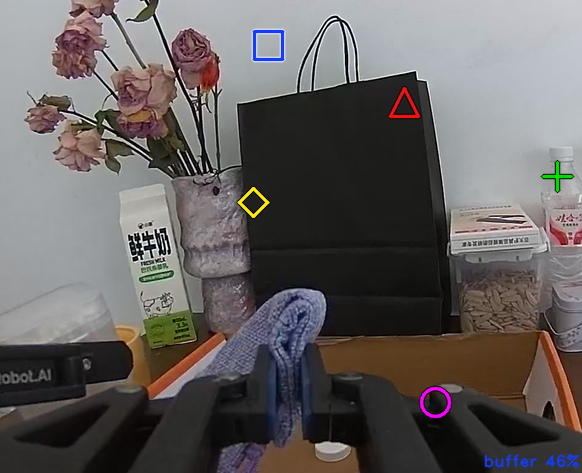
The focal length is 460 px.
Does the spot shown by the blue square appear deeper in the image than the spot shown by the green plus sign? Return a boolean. True
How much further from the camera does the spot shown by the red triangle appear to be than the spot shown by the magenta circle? 16.1 inches.
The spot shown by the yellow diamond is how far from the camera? 24.1 inches.
